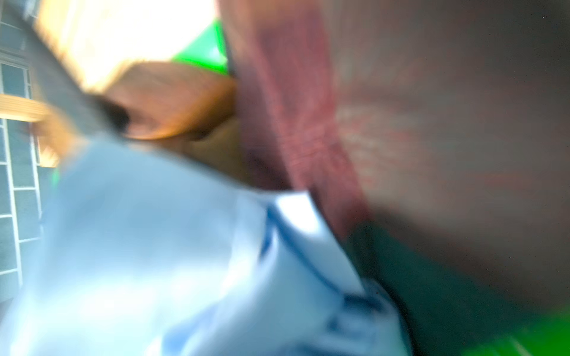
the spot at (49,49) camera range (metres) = 0.05
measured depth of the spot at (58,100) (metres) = 0.06
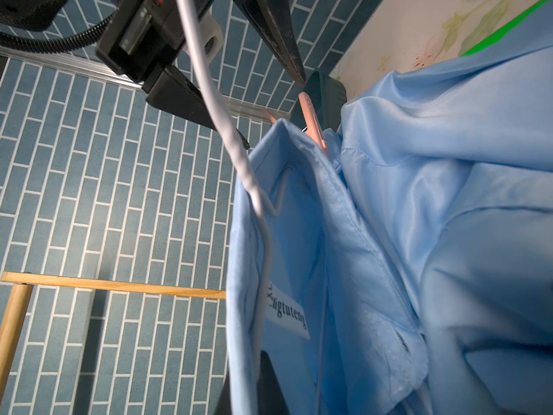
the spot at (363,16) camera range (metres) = 0.53
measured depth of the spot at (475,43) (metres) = 0.29
